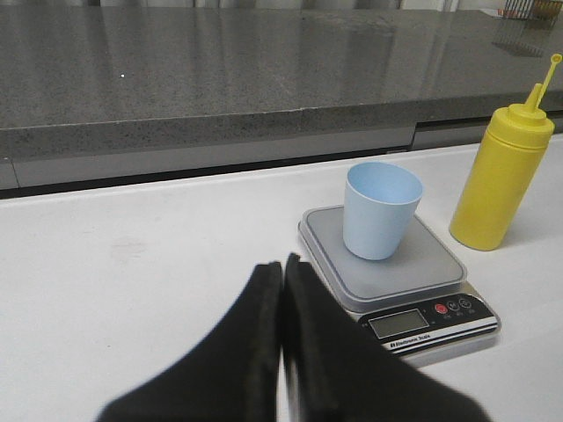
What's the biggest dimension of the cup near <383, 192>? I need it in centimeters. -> 10.0 cm
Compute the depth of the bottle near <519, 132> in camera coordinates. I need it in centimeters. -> 43.7 cm
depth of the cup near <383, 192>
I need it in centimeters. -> 45.4 cm
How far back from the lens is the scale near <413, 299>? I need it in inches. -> 16.8 in
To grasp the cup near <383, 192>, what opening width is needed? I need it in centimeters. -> 6.6 cm
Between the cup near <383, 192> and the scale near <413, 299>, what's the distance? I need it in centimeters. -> 11.1 cm
